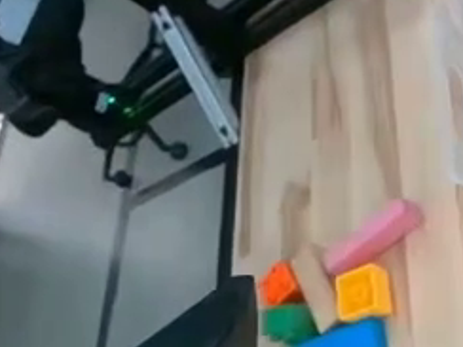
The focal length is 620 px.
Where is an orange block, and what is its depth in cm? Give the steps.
Position in the image: (363, 285)
Edges: (337, 296), (389, 287)
Apparent span = √((389 − 337)² + (296 − 287)²) = 53 px
Actual span ≈ 3.8 cm
Depth = focal length × actual span / apparent span = 620 × 3.8 / 53 = 44.5 cm
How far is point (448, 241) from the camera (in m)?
0.417
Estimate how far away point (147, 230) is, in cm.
239.3
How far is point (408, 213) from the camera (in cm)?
42.9
